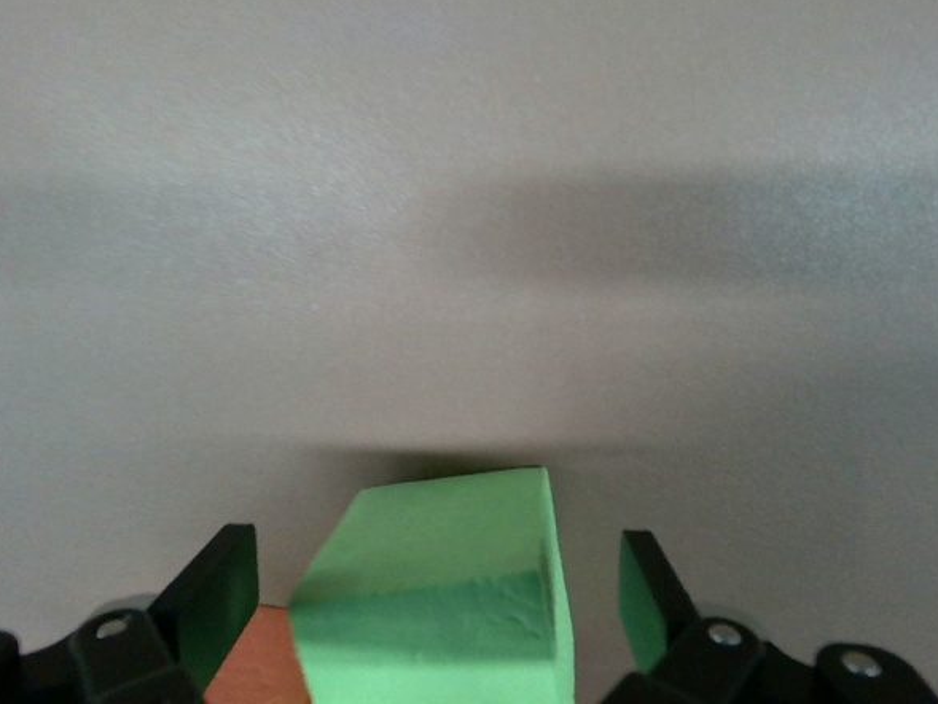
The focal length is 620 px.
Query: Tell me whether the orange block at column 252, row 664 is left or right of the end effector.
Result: Left
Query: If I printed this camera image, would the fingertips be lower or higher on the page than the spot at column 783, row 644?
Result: Higher
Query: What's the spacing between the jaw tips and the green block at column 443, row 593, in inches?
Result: About 1.1 inches
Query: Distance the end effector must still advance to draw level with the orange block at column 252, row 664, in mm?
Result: About 14 millimetres
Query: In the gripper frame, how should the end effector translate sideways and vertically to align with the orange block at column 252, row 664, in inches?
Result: 2.2 inches left and 1.5 inches down
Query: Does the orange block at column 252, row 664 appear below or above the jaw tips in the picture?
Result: Below
